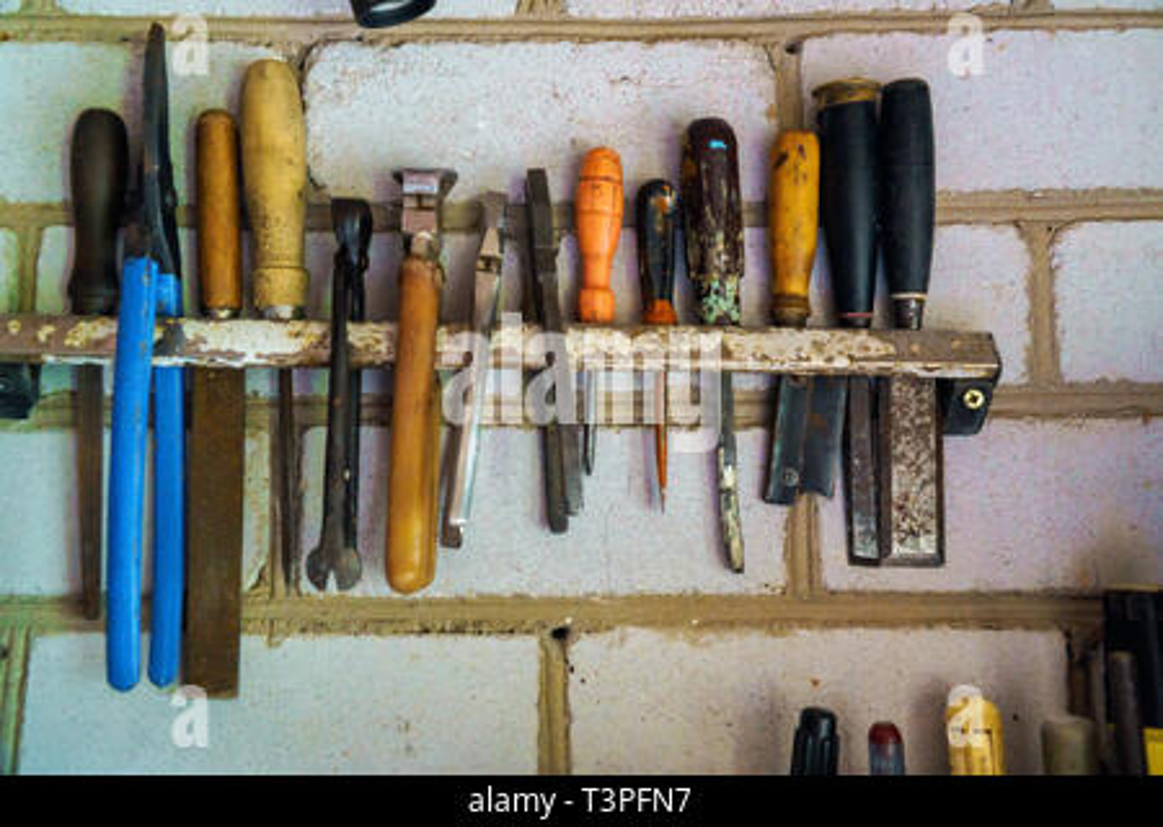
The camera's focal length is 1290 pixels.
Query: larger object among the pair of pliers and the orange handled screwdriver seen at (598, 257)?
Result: pair of pliers
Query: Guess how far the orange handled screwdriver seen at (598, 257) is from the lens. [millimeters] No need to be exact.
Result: 614
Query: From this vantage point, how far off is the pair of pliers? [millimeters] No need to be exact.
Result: 566
